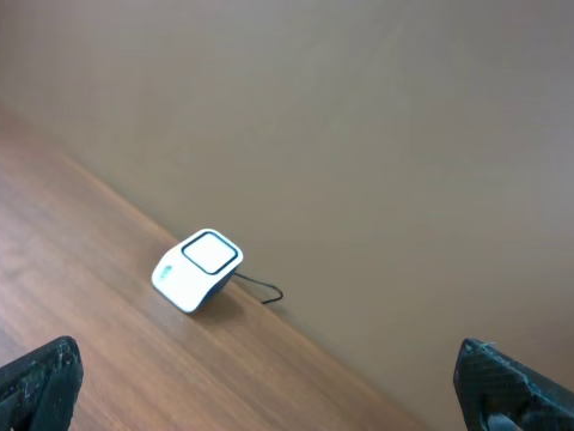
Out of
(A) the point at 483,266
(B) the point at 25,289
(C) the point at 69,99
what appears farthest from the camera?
(C) the point at 69,99

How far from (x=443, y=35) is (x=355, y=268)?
394 millimetres

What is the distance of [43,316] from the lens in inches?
17.07

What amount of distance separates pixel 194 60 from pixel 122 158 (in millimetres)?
253

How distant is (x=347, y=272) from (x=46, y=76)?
765mm

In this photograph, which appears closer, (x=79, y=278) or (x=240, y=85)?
(x=79, y=278)

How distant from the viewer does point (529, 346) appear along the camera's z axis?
0.62m

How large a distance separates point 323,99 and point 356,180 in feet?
0.48

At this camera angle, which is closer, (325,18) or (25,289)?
(25,289)

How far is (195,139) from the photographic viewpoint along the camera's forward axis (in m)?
0.74

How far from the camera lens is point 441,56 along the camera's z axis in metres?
0.60

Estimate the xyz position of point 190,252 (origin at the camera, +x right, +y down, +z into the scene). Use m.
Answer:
(-0.152, 0.057, 0.604)

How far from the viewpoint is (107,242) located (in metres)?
0.63

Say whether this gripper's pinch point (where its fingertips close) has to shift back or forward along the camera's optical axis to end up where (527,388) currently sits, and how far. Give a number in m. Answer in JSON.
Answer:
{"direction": "back", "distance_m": 0.023}

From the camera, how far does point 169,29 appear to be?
723mm

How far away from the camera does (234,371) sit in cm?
53.2

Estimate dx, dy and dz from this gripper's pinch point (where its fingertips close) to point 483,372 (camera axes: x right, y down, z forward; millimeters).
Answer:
(47, -1, -10)

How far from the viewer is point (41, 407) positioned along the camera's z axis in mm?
78

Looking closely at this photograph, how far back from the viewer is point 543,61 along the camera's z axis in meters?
0.56

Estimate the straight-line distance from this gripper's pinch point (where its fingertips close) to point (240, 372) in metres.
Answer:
0.48

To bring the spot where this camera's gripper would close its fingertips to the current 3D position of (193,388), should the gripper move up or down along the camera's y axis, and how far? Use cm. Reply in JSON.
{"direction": "down", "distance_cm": 17.6}

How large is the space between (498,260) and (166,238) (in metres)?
0.58

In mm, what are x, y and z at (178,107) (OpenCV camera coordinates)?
(-210, -210, 742)

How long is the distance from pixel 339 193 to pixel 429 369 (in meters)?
0.34

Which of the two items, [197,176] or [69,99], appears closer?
[197,176]

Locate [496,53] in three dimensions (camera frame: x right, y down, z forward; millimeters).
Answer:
(306, -237, 576)

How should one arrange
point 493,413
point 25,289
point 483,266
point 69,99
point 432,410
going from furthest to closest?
point 69,99 > point 432,410 > point 483,266 > point 25,289 > point 493,413
